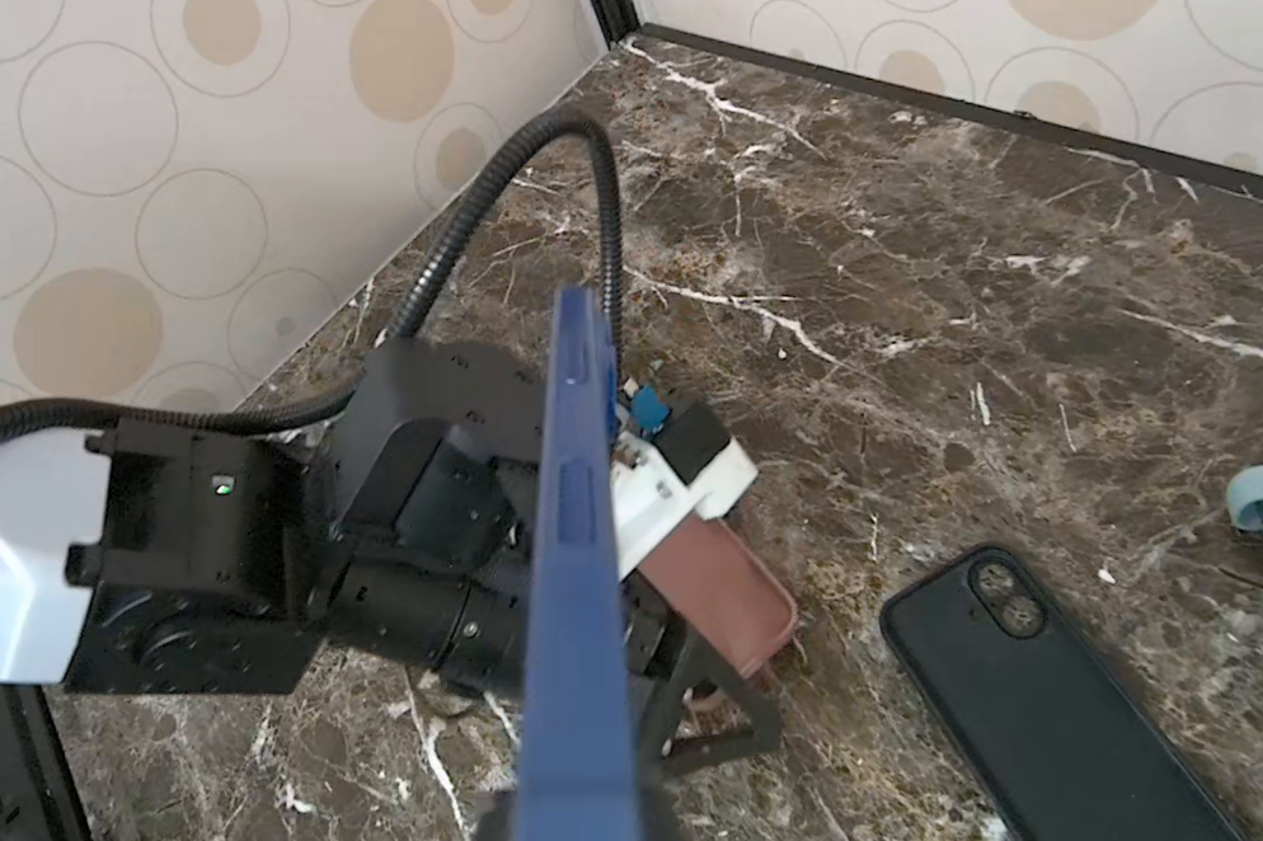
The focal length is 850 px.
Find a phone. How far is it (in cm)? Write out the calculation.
Location: (1126, 832)
Endpoints: (991, 797), (1130, 695)
Apparent size = sqrt((1130 - 991)**2 + (797 - 695)**2) = 172 px
Actual size ~ 7.2 cm
Depth = focal length * actual size / apparent size = 850 * 7.2 / 172 = 35.6 cm
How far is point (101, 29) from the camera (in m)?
0.60
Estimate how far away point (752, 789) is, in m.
0.40
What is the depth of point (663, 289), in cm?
60.7
